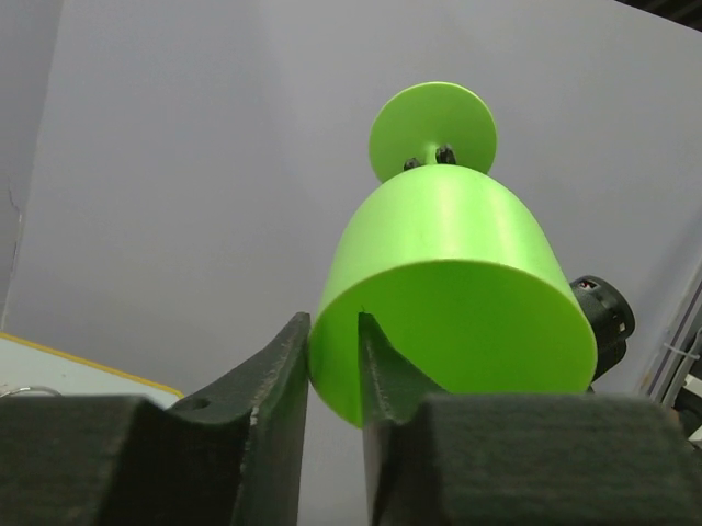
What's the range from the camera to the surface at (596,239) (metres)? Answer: It's about 0.649 m away.
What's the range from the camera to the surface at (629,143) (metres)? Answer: It's about 0.620 m away.
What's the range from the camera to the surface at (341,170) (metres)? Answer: It's about 0.638 m away.
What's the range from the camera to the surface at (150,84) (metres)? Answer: It's about 0.631 m away.
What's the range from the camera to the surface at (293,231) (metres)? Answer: It's about 0.661 m away.
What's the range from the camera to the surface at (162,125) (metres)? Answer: It's about 0.642 m away.
